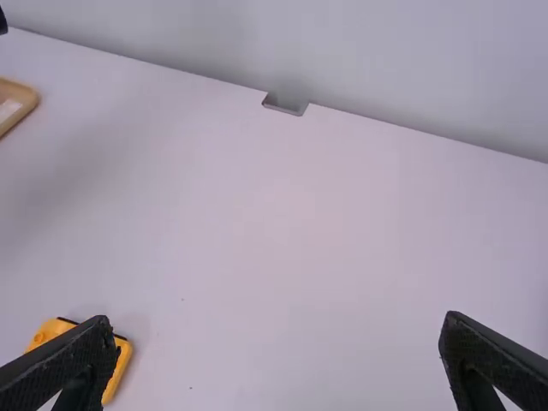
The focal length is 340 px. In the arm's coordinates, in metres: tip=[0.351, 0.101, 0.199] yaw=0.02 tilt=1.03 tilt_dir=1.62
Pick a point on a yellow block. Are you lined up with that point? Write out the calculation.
Yellow block: at (54, 327)
Where the gripper would land, going straight down: (294, 397)
Gap right in the picture ≈ -0.221 m
Gap up in the picture ≈ 0.056 m
Picture right, in the arm's axes = (cos(yaw), sin(yaw)) = (cos(0.02), sin(0.02)) = (1.000, 0.020)
Picture up, in the arm's axes = (-sin(yaw), cos(yaw)) = (-0.020, 1.000)
Move = gap right × picture right + gap up × picture up = -0.221 × (1.000, 0.020) + 0.056 × (-0.020, 1.000) = (-0.222, 0.052) m
Target = tip + move = (0.351, 0.101) + (-0.222, 0.052) = (0.129, 0.153) m
Length of the move = √((-0.222)² + 0.052²) = 0.228 m
Lined up (within 0.02 m)? 0.228 ≥ 0.02, so no
